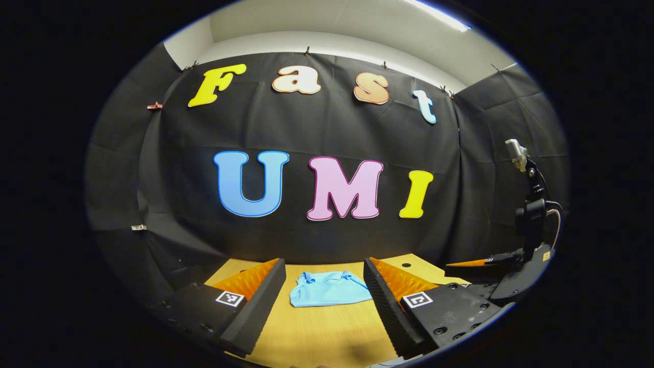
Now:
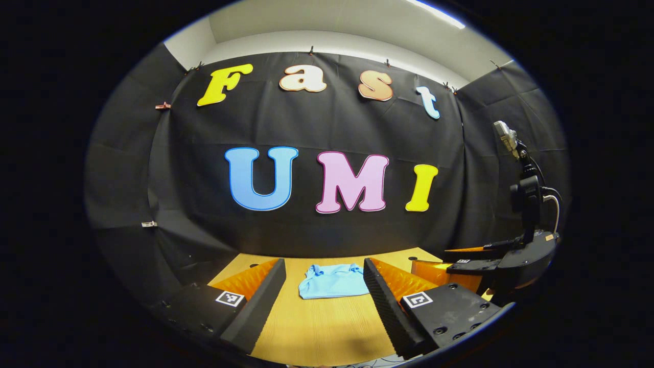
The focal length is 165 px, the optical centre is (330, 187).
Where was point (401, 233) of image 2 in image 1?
[395, 240]
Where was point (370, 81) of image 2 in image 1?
[366, 83]
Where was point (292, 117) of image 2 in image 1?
[283, 120]
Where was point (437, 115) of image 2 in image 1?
[434, 120]
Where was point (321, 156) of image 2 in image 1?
[312, 161]
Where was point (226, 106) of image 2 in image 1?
[217, 107]
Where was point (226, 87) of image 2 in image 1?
[217, 87]
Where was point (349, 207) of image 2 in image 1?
[341, 214]
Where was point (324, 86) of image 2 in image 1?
[318, 88]
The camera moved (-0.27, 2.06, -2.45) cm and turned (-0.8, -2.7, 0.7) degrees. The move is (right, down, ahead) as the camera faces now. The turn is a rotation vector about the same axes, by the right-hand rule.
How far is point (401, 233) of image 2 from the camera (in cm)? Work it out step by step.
Match in image 1: (395, 240)
Lens distortion: too large to triangulate
Estimated depth: about 81.3 cm
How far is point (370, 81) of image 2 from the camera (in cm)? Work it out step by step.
Match in image 1: (366, 83)
Lens distortion: too large to triangulate
Estimated depth: about 70.4 cm
